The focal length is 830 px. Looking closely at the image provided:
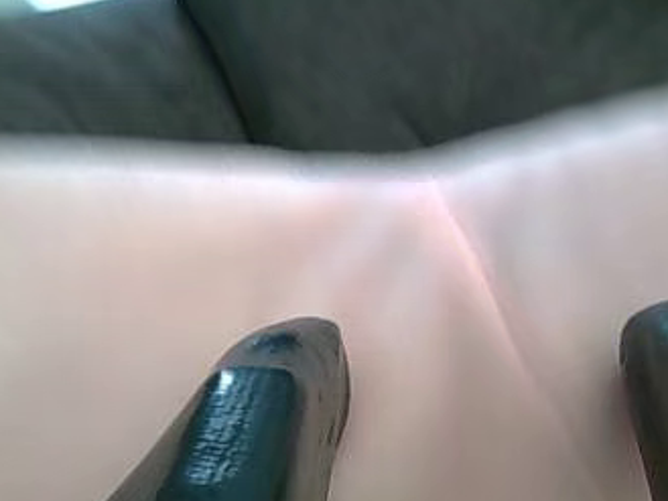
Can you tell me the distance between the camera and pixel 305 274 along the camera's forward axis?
12.8 centimetres

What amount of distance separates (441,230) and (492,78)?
371mm

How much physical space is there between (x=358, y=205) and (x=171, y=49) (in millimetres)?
473

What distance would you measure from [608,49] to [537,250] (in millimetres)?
371

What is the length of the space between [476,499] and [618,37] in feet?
1.338

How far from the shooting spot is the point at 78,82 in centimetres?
52.6

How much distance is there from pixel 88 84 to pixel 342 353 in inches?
18.70

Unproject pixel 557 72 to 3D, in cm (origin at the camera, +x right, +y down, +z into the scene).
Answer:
(12.9, -10.4, 46.3)

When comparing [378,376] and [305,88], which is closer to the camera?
[378,376]

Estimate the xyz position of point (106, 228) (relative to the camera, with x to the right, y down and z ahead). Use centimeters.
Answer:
(-3.4, -0.3, 12.5)

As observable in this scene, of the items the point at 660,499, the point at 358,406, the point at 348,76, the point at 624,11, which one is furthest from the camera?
the point at 348,76

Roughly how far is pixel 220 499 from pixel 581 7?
45.2 cm

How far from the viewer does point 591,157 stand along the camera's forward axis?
0.133 metres

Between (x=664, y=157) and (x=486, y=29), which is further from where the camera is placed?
(x=486, y=29)

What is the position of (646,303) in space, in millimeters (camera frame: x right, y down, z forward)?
(44, 7, 112)

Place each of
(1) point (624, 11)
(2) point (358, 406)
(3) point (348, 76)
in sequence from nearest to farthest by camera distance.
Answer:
(2) point (358, 406) < (1) point (624, 11) < (3) point (348, 76)

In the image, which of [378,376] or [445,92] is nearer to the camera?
[378,376]

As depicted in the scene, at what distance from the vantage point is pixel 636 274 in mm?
115

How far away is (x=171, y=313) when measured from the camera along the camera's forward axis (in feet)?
0.390

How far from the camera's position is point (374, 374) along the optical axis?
0.113 m

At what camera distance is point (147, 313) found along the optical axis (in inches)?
4.62

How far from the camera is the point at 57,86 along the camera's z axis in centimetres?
51.7

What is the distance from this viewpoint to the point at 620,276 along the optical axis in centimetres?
11.5
